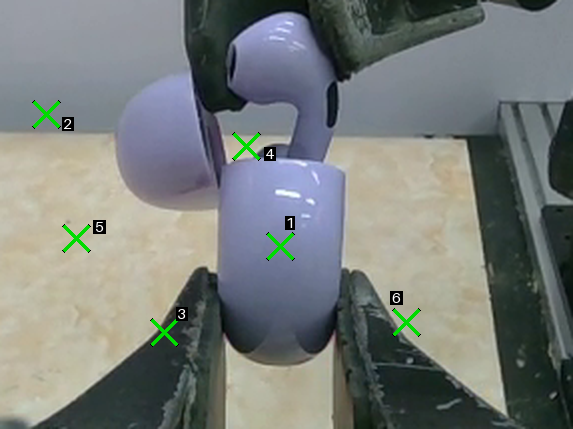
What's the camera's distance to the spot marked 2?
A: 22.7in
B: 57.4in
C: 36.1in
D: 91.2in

C: 36.1in

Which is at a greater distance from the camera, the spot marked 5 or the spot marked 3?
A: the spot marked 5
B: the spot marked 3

A: the spot marked 5

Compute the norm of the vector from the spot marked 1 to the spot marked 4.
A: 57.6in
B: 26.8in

B: 26.8in

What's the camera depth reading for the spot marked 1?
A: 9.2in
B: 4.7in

B: 4.7in

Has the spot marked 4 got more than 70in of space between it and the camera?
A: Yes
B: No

B: No

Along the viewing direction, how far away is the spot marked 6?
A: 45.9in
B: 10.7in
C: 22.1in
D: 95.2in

C: 22.1in

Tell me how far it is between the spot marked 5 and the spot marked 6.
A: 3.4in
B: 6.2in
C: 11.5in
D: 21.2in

C: 11.5in

